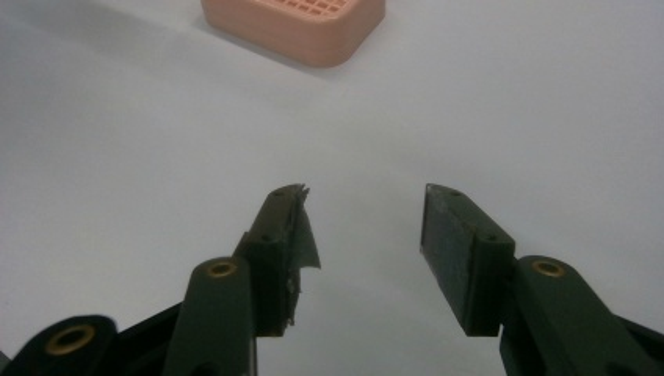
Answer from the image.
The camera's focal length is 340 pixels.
[request] please estimate depth for the point at column 80, row 179
(A) 864 millimetres (B) 197 millimetres (C) 413 millimetres
[reply] (B)
[request] Estimate how far from the lens the point at column 501, row 293 is.
(A) 73 millimetres (B) 49 millimetres
[reply] (A)
[request] What's the camera depth reading for the point at column 75, row 201?
(A) 534 millimetres (B) 379 millimetres (C) 269 millimetres (D) 191 millimetres
[reply] (D)
[request] camera to the point at column 453, row 33 distance pls
(A) 493 millimetres (B) 239 millimetres (C) 116 millimetres
[reply] (B)
[request] Distance of the point at column 346, row 132 from the lens?
(A) 443 millimetres (B) 204 millimetres
[reply] (B)
[request] Is the point at column 174, row 185 at less than 290 millimetres from the camera?
(A) Yes (B) No
[reply] (A)
